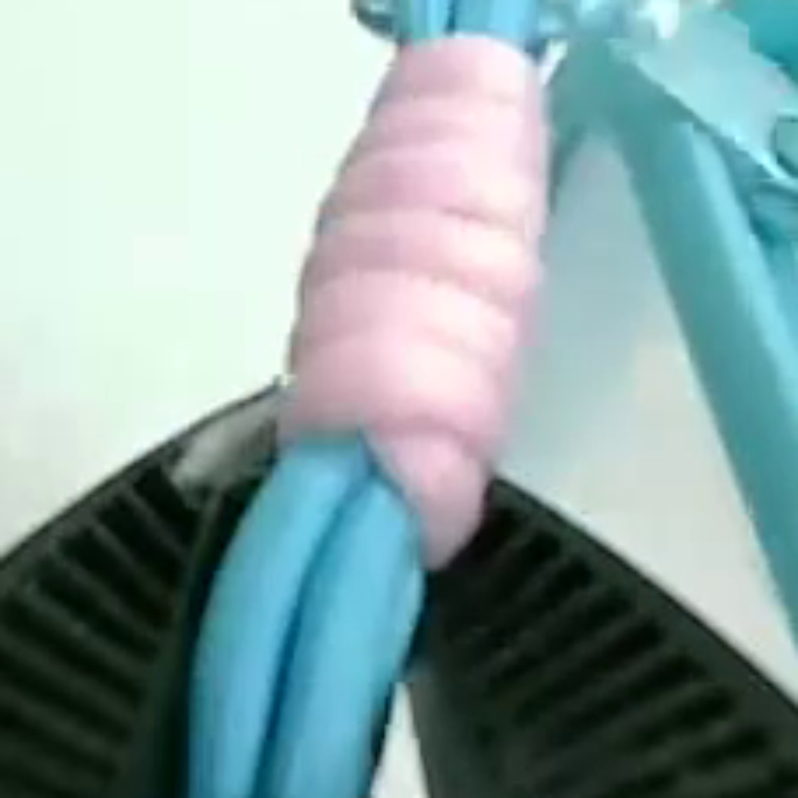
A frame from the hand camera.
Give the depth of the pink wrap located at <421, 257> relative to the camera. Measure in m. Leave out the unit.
0.120

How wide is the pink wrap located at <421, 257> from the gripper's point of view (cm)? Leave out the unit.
1.8

